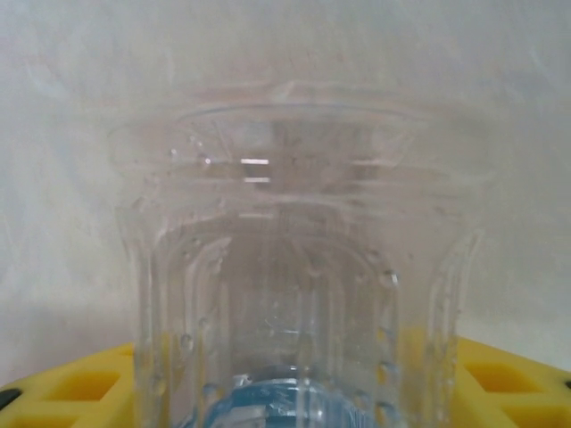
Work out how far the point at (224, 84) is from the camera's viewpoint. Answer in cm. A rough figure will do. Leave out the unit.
11
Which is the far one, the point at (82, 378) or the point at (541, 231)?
point at (541, 231)
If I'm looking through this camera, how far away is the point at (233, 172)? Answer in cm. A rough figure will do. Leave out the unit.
11
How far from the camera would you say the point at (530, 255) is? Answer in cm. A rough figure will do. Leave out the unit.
11
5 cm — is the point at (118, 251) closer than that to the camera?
no
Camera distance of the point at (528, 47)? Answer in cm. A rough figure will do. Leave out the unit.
10
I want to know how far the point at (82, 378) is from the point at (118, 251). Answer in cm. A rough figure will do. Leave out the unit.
5
